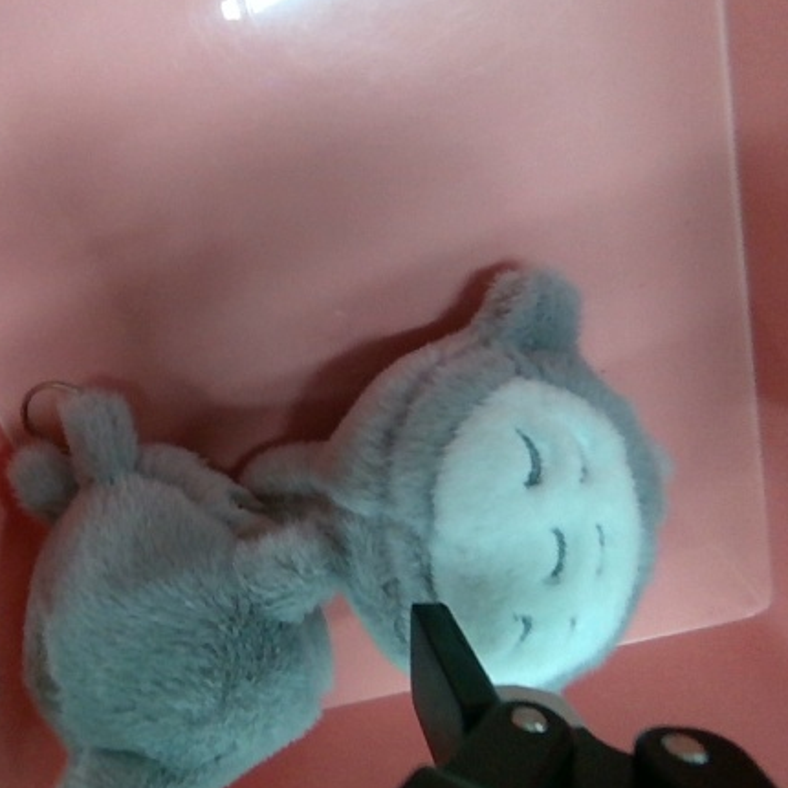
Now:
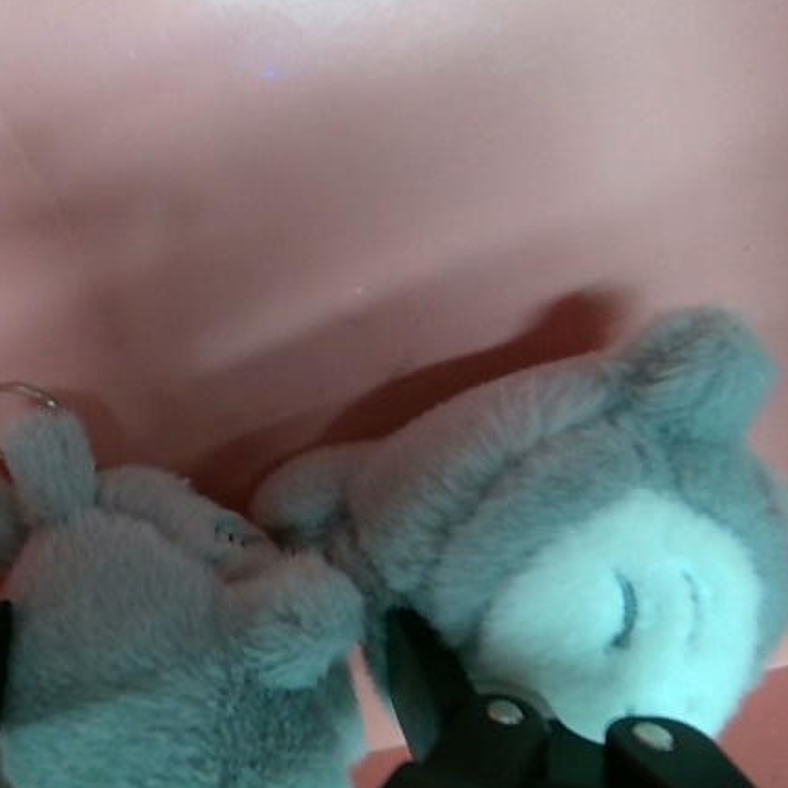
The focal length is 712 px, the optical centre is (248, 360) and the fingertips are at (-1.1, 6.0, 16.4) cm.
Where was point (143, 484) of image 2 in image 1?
[174, 458]
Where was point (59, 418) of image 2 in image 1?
[111, 399]
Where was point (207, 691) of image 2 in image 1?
[220, 617]
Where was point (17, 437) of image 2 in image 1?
[78, 410]
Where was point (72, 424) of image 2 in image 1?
[121, 404]
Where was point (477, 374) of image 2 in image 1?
[406, 347]
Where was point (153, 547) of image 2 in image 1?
[182, 505]
